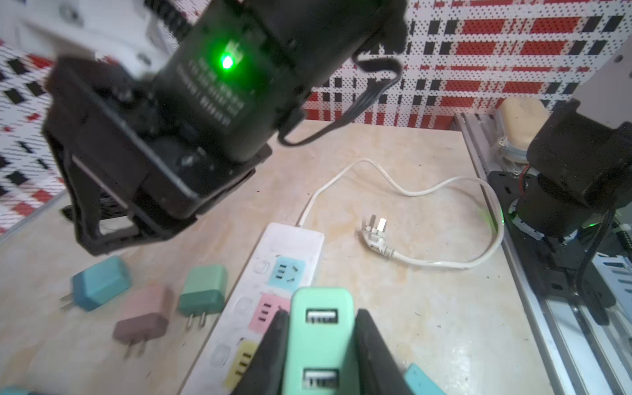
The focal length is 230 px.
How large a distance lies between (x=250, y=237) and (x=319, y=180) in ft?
0.482

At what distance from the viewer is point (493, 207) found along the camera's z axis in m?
0.327

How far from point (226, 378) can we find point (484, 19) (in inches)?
24.88

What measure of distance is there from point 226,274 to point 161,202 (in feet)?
0.696

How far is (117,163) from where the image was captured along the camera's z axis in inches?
3.52

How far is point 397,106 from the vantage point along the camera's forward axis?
0.547 meters

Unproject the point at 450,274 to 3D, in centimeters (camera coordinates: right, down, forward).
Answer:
(16.3, 8.6, 27.2)

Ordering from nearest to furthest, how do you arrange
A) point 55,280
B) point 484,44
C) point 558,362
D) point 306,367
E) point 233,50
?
point 306,367 → point 233,50 → point 558,362 → point 55,280 → point 484,44

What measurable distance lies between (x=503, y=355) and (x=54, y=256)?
0.561 m

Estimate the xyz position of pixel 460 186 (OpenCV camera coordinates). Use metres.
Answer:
(0.239, -0.017, 0.367)

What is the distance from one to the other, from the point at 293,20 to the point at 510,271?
337 millimetres

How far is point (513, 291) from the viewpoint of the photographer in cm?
25.3

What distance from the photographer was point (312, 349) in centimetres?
7.3

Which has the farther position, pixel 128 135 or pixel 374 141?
pixel 374 141

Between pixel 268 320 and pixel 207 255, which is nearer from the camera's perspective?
pixel 268 320

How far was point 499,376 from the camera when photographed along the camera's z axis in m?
0.204

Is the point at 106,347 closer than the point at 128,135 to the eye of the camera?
No

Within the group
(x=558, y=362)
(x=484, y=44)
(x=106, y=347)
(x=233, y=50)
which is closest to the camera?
(x=233, y=50)

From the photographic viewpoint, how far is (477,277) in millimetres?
267

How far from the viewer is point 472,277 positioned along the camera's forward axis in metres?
0.267

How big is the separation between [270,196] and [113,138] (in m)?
0.295

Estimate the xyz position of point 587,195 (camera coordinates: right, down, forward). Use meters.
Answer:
(0.253, -0.001, 0.204)

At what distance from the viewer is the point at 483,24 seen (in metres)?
0.412
